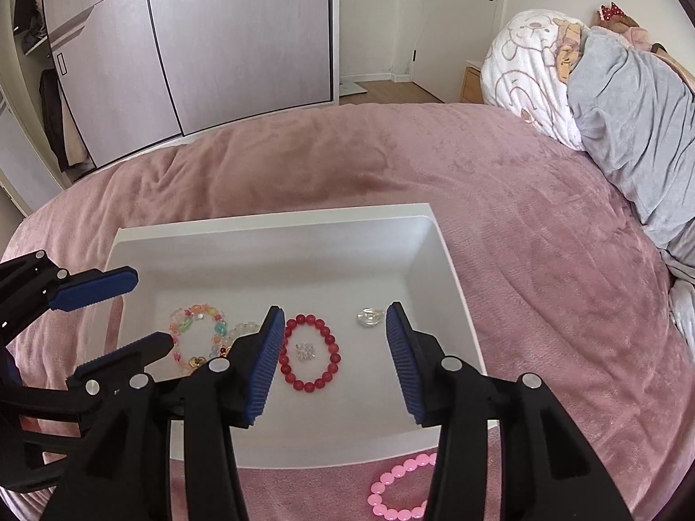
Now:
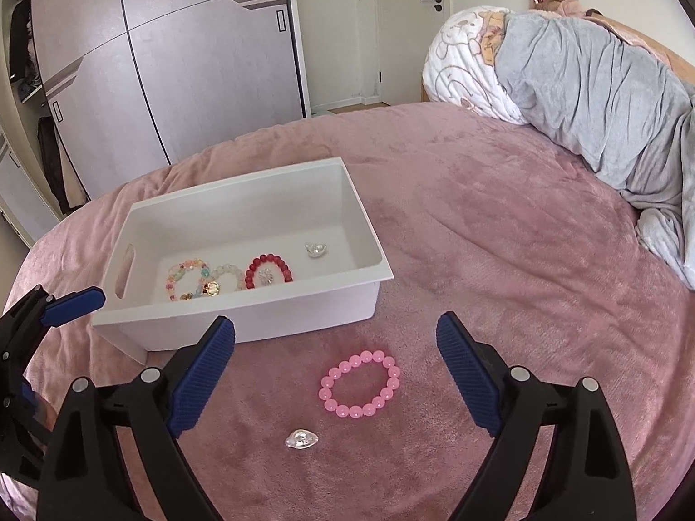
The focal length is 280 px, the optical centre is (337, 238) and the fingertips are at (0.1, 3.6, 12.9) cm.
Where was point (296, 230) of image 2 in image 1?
[346, 282]
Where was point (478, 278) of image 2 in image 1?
[540, 361]
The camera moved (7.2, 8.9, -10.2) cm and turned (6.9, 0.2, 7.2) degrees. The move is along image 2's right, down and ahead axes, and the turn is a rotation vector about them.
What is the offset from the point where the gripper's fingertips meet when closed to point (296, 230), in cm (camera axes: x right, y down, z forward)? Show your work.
Same point in image 1: (346, 282)
Lens distortion: small
Corrected for the turn = (346, 282) rotated by (-6.9, -0.2, -7.2) degrees = (353, 316)
Parallax in y = 316 - 230 = 86 px
Pixels from centre = 316 - 238 = 78 px
Depth = (focal length * move down - pixels from centre * move ahead) / parallax = (280 * 8.9 - 78 * (-10.2)) / 86 = (2492 - (-795.6)) / 86 = 3287.6 / 86 = 38.2 cm
Right of the camera = (x - centre x) * depth / focal length = (296 - 337) * 38.2 / 280 = -5.6 cm
Down from the camera = (y - centre y) * depth / focal length = (230 - 238) * 38.2 / 280 = -1.1 cm
Offset = (right, down, depth) - fingertips = (-5.6, -1.1, 38.2) - (0.1, 3.6, 12.9) = (-5.7, -4.7, 25.3) cm
If I closed now, would that point be between the fingertips? no
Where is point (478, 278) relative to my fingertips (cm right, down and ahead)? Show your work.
Same point in image 1: (540, 361)
Lens distortion: too large to triangulate
Estimated depth ≈ 31.8 cm
Right of the camera ≈ 17.8 cm
Down from the camera ≈ 5.0 cm
Offset = (right, down, depth) - fingertips = (17.8, 5.0, 31.8) - (0.1, 3.6, 12.9) = (17.7, 1.4, 18.9) cm
If I closed now, would that point be between the fingertips? no
